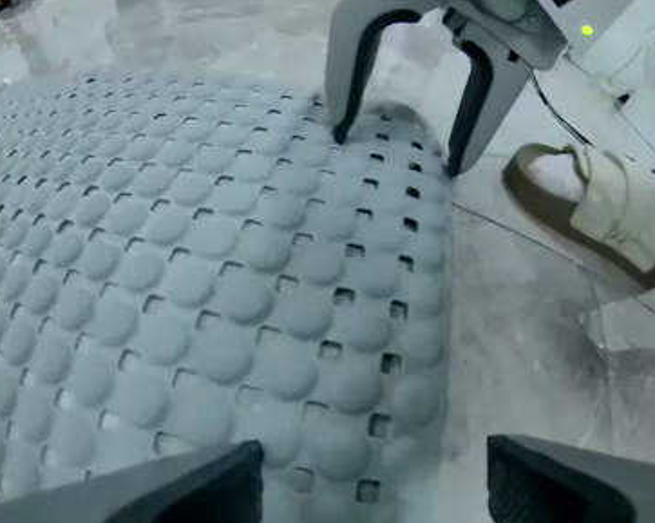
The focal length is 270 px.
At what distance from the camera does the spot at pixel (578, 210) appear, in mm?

about 175 mm

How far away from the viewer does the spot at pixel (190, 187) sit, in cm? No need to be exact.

about 17 cm

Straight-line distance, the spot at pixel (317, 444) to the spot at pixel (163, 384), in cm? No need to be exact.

about 7 cm

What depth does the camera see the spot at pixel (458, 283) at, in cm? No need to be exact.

about 15 cm

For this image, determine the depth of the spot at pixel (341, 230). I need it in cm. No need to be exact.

about 16 cm

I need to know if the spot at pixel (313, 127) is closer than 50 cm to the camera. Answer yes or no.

yes

